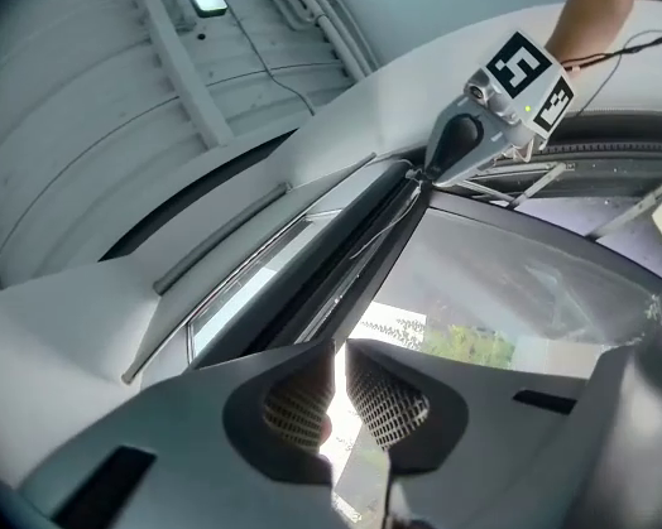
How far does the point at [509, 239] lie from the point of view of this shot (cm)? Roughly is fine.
That's 34 cm.

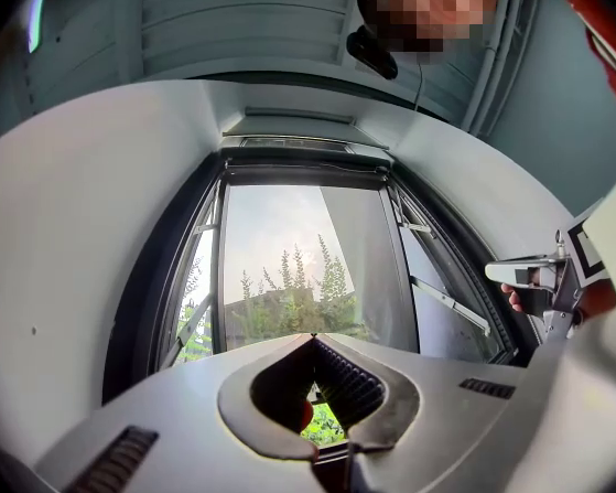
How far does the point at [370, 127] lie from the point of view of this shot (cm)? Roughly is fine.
That's 86 cm.

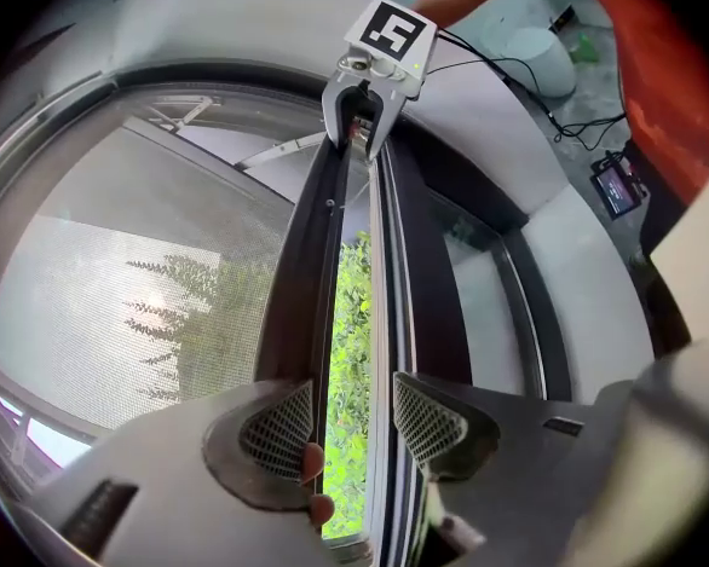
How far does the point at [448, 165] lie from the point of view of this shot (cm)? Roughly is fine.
That's 43 cm.

